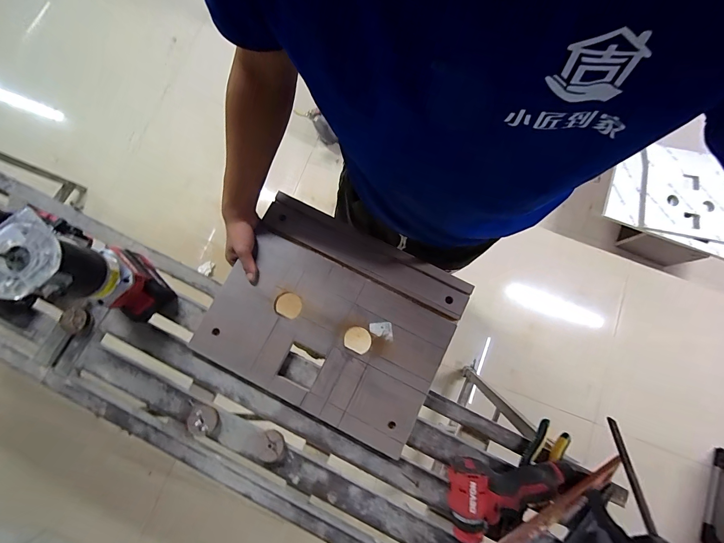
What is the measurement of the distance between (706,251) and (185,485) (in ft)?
7.26

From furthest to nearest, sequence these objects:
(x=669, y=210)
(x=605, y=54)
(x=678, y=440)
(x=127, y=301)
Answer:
1. (x=678, y=440)
2. (x=669, y=210)
3. (x=127, y=301)
4. (x=605, y=54)

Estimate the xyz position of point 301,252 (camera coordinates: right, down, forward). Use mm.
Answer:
(-113, -35, 627)

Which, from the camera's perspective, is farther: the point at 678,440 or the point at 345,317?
the point at 678,440

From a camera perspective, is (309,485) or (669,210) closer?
(309,485)

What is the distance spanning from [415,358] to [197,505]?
132.5cm

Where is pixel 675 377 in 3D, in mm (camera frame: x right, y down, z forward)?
(1441, 488, 1552)

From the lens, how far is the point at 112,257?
20.90 inches

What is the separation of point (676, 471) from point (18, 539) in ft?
8.03

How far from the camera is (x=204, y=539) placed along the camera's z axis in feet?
4.26

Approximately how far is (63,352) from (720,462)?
2084 millimetres

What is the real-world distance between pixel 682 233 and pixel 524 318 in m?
0.65

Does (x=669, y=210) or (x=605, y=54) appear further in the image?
(x=669, y=210)

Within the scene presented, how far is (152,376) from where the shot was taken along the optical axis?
1.932 feet

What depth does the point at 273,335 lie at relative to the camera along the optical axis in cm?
59.8

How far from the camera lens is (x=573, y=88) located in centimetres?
22.1

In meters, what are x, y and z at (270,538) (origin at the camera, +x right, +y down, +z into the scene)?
(-0.372, 1.087, 1.375)

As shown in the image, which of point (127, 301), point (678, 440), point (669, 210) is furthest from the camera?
point (678, 440)

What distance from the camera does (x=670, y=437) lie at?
57.11 inches

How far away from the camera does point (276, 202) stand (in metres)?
0.65

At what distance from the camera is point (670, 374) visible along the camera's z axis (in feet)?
5.17

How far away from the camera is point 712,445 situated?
4.336 feet

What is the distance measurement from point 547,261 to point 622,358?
0.49 metres
